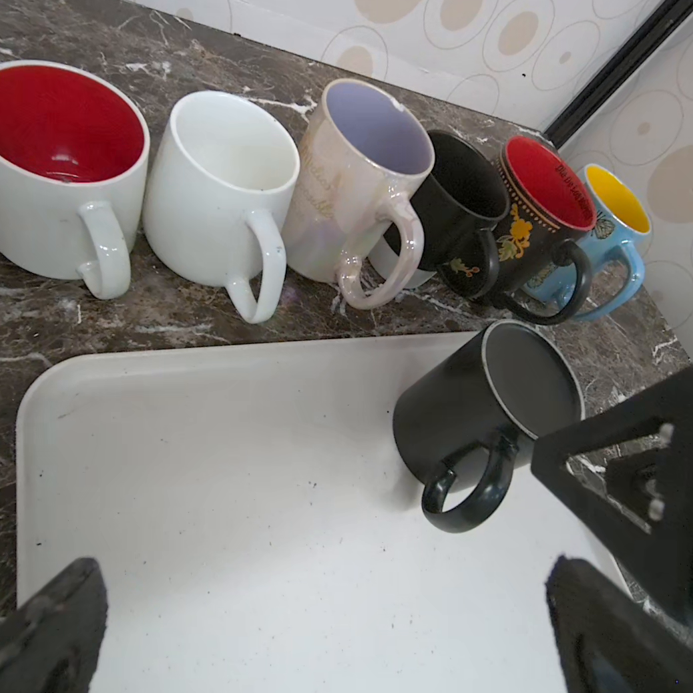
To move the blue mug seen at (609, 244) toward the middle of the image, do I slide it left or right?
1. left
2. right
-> 1. left
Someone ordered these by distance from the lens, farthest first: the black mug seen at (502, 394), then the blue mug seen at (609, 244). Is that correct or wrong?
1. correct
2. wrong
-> 2. wrong
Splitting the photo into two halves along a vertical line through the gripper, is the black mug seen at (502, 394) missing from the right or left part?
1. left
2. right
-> 1. left
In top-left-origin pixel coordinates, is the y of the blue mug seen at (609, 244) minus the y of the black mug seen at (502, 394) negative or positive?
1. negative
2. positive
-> 1. negative
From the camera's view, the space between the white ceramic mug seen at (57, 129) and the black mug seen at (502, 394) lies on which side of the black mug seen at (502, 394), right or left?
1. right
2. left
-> 2. left
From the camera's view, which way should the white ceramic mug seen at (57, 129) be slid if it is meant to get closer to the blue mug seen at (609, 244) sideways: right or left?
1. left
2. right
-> 2. right
